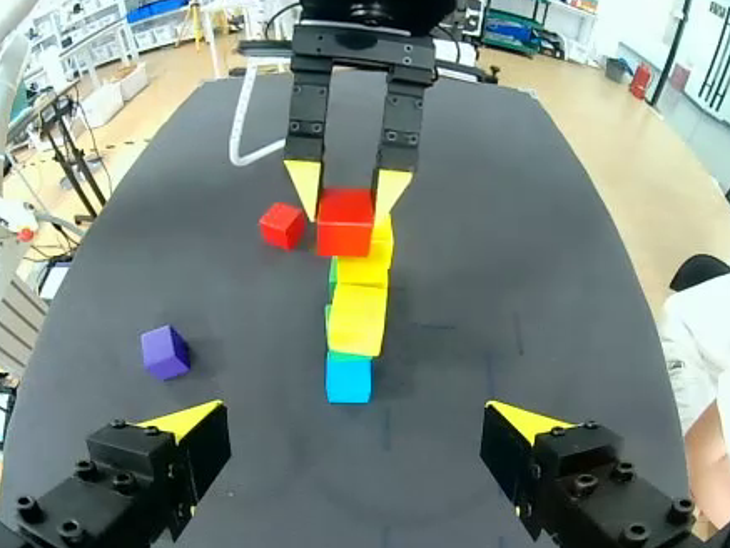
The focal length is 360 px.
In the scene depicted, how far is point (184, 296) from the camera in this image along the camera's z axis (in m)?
0.301

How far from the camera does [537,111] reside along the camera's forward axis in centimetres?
54.7

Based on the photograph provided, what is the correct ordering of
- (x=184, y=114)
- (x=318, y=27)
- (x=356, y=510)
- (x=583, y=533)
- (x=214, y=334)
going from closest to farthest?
(x=583, y=533), (x=318, y=27), (x=356, y=510), (x=214, y=334), (x=184, y=114)

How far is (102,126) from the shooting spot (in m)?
2.093

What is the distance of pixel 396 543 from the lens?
0.612 ft

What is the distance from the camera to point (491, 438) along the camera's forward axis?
92 millimetres

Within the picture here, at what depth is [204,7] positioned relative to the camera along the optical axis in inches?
58.82

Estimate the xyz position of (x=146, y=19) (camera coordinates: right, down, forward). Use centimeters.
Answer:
(-249.8, -293.7, 265.2)

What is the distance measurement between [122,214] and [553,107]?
2898 millimetres

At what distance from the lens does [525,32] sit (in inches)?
120.92

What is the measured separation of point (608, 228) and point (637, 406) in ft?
0.768

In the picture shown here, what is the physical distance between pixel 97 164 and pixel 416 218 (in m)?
2.353

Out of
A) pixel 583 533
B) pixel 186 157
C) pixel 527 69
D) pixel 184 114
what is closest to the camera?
pixel 583 533

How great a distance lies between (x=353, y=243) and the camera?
0.197 m

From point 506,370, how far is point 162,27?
4.810 m

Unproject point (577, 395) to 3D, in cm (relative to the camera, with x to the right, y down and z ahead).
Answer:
(18.1, 10.2, 24.9)

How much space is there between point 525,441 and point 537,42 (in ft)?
15.318

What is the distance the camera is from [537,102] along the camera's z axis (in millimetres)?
573

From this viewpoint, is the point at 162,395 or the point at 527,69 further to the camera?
the point at 527,69

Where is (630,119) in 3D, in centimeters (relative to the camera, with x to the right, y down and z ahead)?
(251.3, -149.7, 241.7)

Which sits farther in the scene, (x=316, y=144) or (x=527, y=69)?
(x=527, y=69)

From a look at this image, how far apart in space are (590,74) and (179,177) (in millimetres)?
4570
